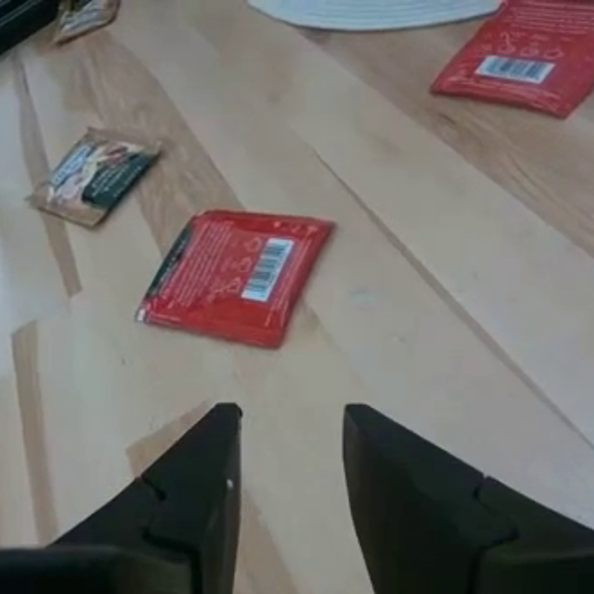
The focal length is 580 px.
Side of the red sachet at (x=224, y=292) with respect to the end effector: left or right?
left
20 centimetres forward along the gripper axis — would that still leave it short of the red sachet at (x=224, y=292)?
No.
